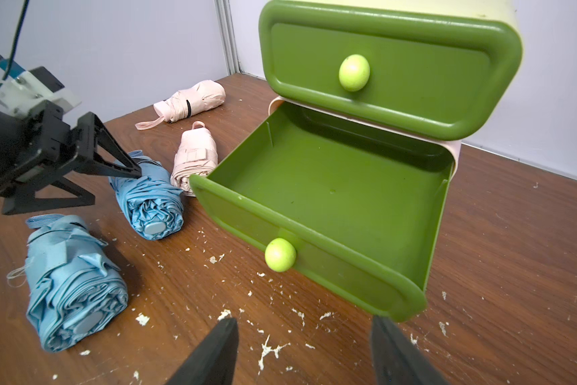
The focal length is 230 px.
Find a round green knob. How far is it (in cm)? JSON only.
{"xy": [355, 67], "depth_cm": 16.6}
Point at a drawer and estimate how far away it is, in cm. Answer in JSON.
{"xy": [444, 62], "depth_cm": 14.4}
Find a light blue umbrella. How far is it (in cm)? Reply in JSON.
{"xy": [77, 286], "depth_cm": 21.1}
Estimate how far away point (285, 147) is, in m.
0.275
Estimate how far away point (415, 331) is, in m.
0.233
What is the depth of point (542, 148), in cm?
41.9
